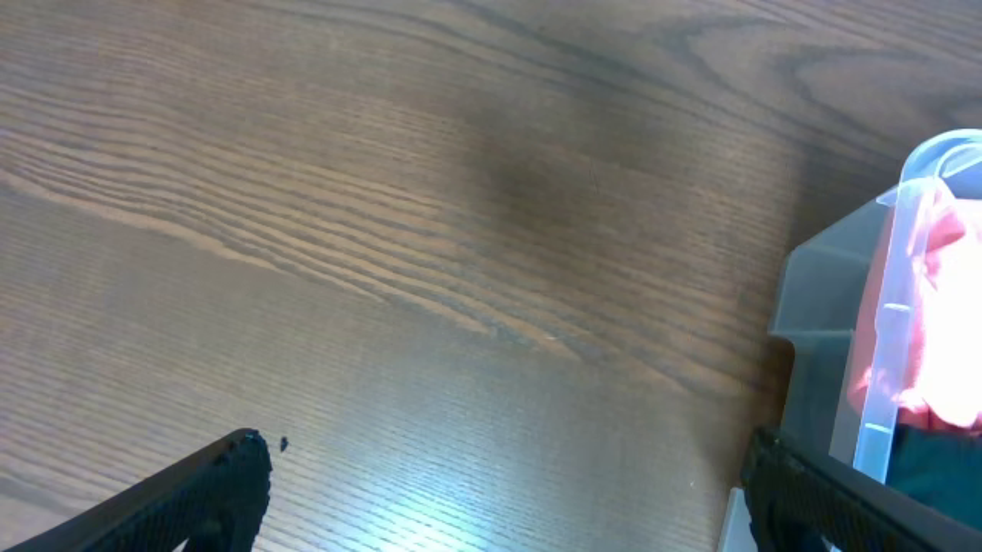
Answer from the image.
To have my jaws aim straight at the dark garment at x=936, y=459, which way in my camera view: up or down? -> Down
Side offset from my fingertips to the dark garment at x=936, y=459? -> Right by 17.5 centimetres
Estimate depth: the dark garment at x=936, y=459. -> About 19.4 centimetres
